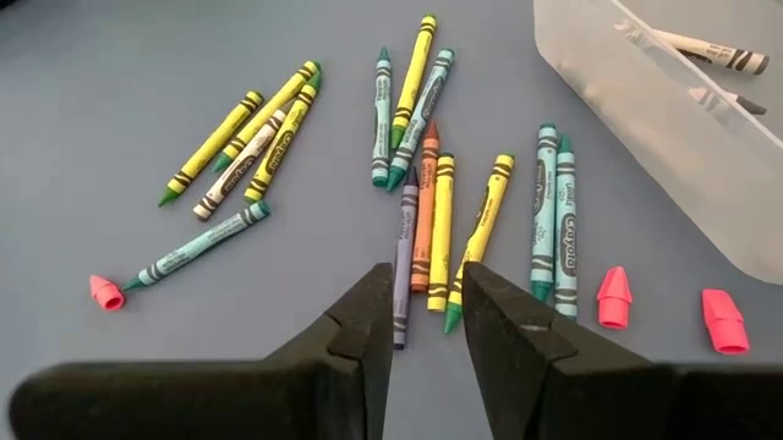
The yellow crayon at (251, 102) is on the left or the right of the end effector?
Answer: Left for the yellow crayon at (251, 102).
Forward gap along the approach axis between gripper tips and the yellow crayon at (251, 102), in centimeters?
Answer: That'd be 16.1 centimeters.
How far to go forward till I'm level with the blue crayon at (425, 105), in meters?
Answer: The blue crayon at (425, 105) is 0.131 meters ahead.
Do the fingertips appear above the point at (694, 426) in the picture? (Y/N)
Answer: Y.
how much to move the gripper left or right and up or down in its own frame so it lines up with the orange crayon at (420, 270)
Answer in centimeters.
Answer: Shift 0.3 centimeters right and 3.3 centimeters down.
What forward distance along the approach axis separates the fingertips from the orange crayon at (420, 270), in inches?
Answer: 2.7 inches along the approach axis.
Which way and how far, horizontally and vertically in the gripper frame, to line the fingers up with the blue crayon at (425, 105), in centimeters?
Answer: Go 0.8 centimeters right and 3.6 centimeters up.
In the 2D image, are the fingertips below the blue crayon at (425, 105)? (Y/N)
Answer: Y.
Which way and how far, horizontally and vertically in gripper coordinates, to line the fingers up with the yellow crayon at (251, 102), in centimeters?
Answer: Shift 9.8 centimeters left and 3.6 centimeters up.
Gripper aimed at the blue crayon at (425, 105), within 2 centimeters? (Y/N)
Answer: N
